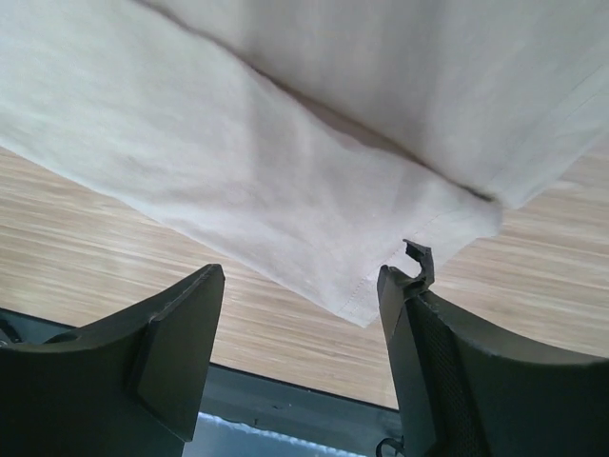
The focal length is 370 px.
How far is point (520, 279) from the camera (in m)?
0.197
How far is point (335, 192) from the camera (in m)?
0.187
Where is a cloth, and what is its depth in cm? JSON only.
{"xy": [127, 97], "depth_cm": 17.5}
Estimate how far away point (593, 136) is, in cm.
14.3
